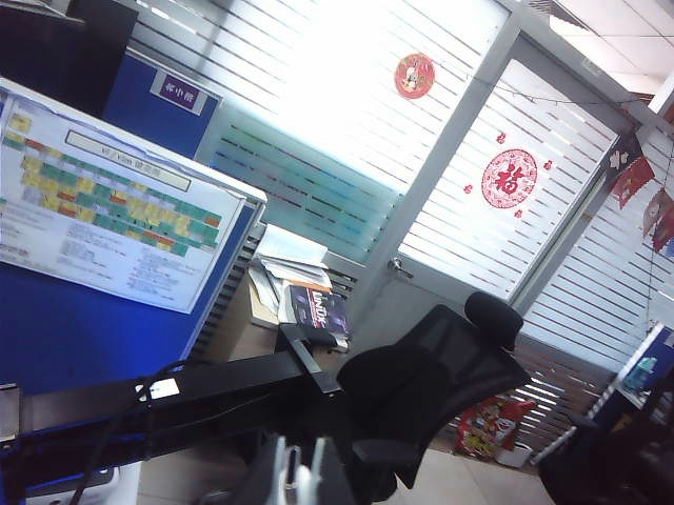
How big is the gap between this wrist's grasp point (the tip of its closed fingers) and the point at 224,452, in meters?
1.71

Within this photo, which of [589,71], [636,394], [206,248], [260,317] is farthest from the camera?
[636,394]

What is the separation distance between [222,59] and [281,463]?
170.5 centimetres

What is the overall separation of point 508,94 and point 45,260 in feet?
5.60

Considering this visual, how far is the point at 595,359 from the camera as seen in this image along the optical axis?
2.34m

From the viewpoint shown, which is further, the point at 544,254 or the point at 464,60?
the point at 544,254

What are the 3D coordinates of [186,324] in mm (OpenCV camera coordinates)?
(-231, 103, 695)

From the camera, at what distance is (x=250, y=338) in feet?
5.07

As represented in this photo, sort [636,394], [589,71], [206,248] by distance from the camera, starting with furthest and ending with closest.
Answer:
[636,394] → [589,71] → [206,248]

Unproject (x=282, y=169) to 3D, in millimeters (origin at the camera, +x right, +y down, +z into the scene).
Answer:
(-235, -309, 1769)

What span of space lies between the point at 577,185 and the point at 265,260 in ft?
4.37

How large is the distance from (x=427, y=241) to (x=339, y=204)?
1.336 feet

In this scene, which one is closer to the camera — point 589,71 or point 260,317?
point 260,317

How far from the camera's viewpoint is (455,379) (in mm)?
1469

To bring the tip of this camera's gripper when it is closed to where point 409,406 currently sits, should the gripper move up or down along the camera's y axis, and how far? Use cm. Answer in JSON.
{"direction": "down", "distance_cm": 42.7}

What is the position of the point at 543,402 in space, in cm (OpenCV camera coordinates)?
(97.5, 73.6, 237.4)

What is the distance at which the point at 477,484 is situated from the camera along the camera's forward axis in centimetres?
217.6

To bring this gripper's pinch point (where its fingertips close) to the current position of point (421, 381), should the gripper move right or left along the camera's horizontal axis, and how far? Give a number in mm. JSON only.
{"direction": "right", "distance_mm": 245}

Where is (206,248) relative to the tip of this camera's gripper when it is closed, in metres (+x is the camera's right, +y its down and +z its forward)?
(-0.183, -0.044, 0.566)

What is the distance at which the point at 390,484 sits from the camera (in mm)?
1354

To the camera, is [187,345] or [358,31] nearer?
[187,345]

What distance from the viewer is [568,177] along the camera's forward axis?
2002 mm

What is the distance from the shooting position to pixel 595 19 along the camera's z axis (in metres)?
2.63

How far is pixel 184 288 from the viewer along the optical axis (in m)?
0.67

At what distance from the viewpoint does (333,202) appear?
1854mm

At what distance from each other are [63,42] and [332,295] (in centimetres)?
110.5

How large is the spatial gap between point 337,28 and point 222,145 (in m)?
0.56
